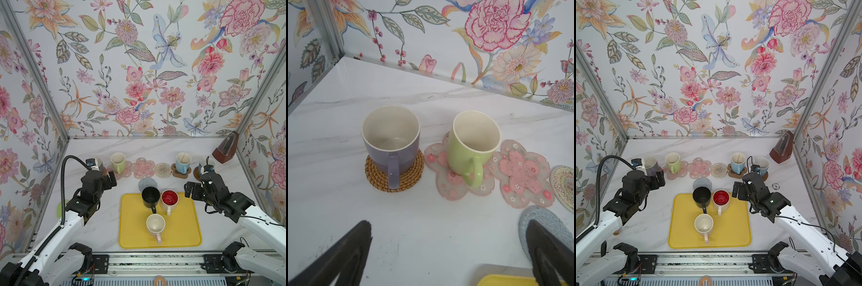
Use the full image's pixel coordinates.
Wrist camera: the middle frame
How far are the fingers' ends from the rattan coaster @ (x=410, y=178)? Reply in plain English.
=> 0.217 meters away.
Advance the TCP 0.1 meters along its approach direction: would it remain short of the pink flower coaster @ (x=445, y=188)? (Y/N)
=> Y
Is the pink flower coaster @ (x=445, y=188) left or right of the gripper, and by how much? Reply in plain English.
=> My estimate is 0.003 meters left.
